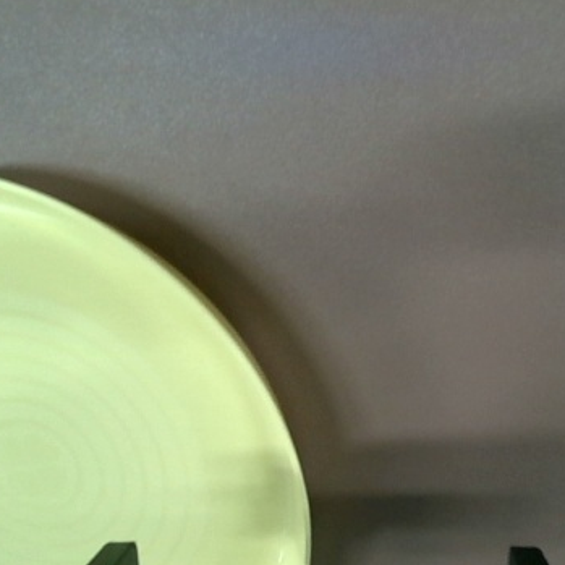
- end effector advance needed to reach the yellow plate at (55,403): 21 millimeters
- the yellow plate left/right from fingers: Left 80 millimeters
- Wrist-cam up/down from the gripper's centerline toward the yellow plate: Up
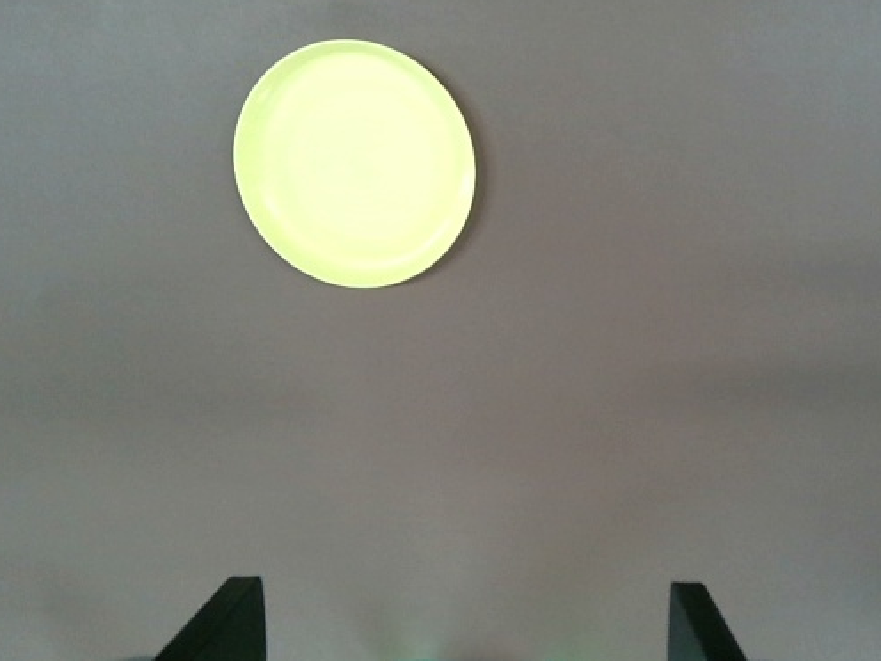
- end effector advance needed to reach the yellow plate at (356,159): 397 millimeters
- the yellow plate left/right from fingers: Left 114 millimeters
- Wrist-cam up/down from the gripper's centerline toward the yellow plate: Up
